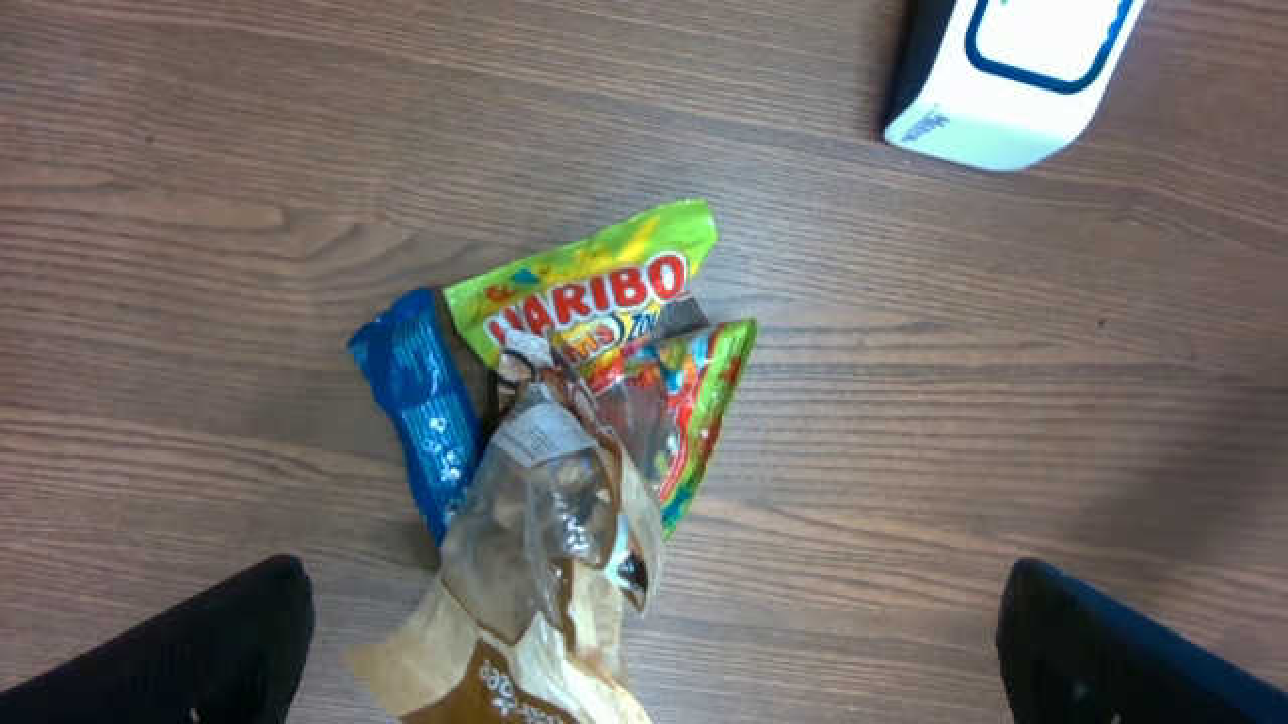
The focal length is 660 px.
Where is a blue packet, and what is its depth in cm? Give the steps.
Location: (395, 344)
Opposite edges: (396, 428), (467, 398)
Apparent size = sqrt((467 - 396)^2 + (428 - 398)^2) = 77 px
Real size ≈ 3.6 cm
Distance from the camera = focal length * real size / apparent size = 660 * 3.6 / 77 = 30.9 cm
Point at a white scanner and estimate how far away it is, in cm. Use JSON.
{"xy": [1009, 63], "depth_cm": 31.2}
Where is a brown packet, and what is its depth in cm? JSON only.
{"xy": [548, 556], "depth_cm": 25.9}
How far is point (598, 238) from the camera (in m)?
0.337
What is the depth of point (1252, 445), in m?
0.412
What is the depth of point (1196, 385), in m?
0.405
